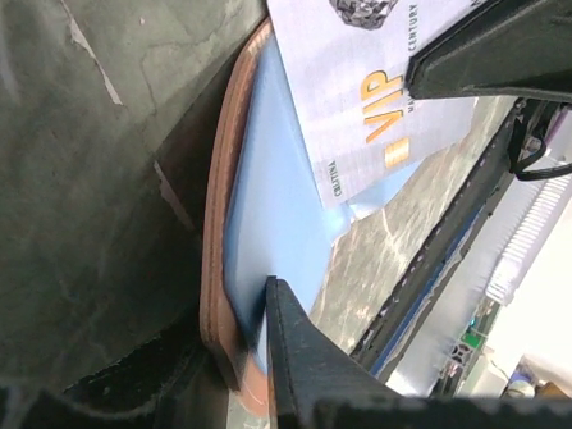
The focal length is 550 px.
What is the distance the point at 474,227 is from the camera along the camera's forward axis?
1.399ft

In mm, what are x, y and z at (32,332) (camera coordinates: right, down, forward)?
(-47, 22, 100)

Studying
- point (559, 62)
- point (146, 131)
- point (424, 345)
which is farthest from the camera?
point (424, 345)

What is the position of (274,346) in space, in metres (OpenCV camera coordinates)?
(-0.002, 0.023, 0.095)

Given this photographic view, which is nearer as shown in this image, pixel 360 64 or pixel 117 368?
pixel 117 368

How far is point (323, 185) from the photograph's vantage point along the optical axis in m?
0.16

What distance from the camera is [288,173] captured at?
0.460ft

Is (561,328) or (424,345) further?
(561,328)

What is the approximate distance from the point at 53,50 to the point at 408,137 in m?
0.11

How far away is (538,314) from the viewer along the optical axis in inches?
76.04

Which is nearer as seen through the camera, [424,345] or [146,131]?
[146,131]

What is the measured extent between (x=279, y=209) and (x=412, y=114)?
0.170 ft

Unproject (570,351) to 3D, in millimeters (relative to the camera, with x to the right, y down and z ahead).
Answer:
(1044, 504, 2036)

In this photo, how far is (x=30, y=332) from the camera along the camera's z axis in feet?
0.33

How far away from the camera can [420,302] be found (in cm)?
38.6

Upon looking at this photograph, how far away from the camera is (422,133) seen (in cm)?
17.1

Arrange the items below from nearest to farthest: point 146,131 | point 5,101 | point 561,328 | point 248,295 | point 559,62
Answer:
point 5,101 → point 146,131 → point 248,295 → point 559,62 → point 561,328

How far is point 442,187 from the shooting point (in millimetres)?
311

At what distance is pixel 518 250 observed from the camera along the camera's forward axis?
0.76m

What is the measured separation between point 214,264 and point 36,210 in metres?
0.04

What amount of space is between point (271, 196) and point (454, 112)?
7.4cm

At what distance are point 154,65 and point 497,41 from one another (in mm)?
85

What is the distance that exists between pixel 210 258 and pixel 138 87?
0.04 metres
